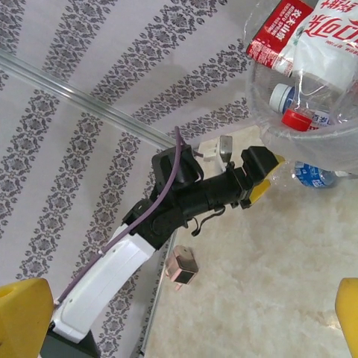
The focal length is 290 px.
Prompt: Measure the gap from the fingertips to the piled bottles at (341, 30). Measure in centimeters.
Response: Approximately 27.5 cm.

